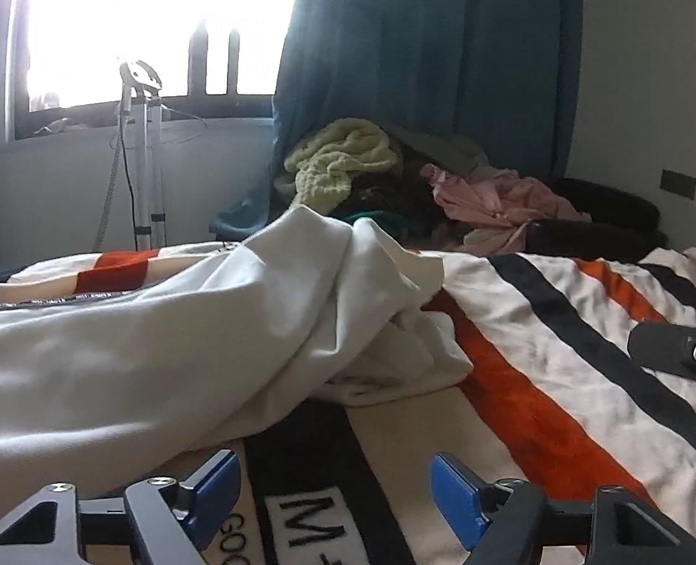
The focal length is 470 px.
How far apart are the garment steamer stand @ column 142, row 164 and the spot at pixel column 341, row 33 in real space, point to point? I need it in m. Answer: 0.89 meters.
Along the viewing direction, how far away is the spot at pixel column 627, row 7? I need it in m. Answer: 1.56 meters.
What's the z-distance of the garment steamer stand @ column 142, row 164 from the camera? I need it in m. Answer: 1.55 meters.
What's the depth to the crumpled cream-white garment @ column 83, row 369? I need it in m. Answer: 0.30 meters.
